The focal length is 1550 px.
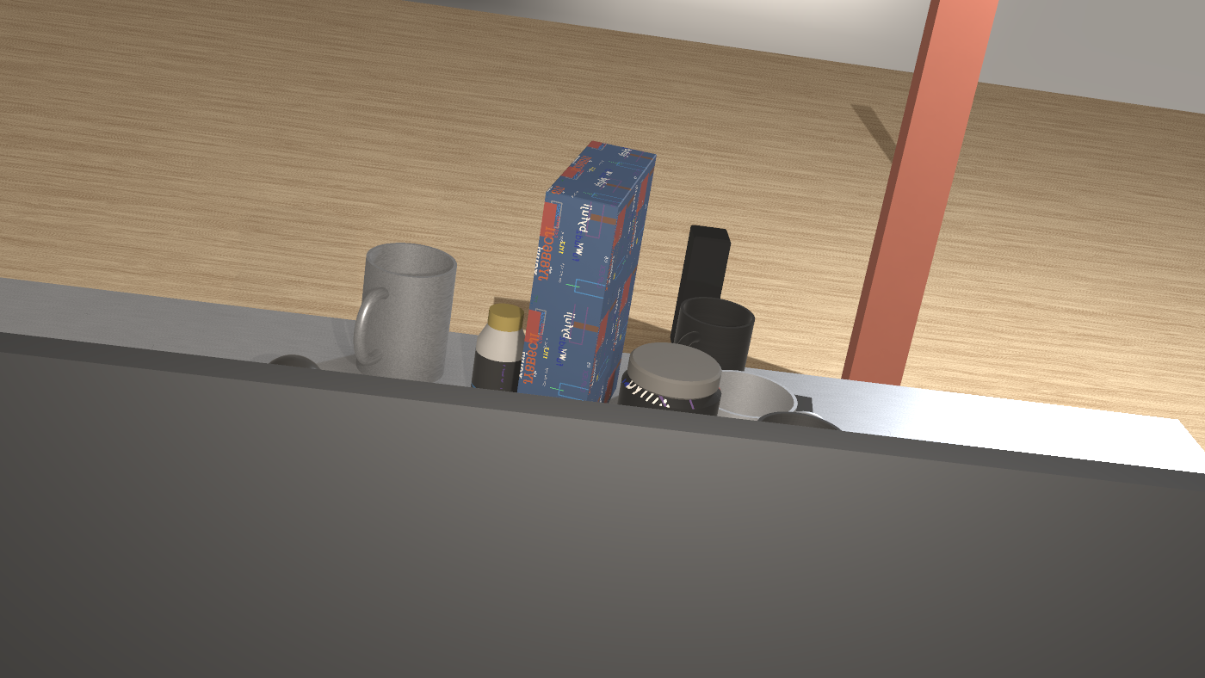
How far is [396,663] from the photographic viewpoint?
766mm

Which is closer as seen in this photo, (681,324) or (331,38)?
(681,324)

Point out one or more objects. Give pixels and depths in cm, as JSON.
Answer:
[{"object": "box", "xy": [586, 274], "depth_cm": 122.2}]

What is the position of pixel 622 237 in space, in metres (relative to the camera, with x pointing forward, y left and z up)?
(1.252, -0.016, 0.082)

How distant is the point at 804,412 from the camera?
4.137 ft

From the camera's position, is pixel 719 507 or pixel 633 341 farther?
pixel 633 341

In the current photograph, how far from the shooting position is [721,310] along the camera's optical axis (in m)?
1.465

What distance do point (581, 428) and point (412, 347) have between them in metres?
0.656

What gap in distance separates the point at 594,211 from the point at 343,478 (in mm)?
519

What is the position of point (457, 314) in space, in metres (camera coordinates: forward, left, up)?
(3.153, 0.294, 0.050)

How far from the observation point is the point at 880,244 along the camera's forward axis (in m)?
2.894

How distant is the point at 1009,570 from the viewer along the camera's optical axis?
0.758 meters

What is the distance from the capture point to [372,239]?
11.337 ft

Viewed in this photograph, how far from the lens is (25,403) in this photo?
700mm

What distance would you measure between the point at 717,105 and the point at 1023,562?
429.3 cm

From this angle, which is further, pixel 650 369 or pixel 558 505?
pixel 650 369

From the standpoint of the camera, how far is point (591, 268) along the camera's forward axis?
1.219 metres

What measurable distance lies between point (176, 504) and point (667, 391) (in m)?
0.463
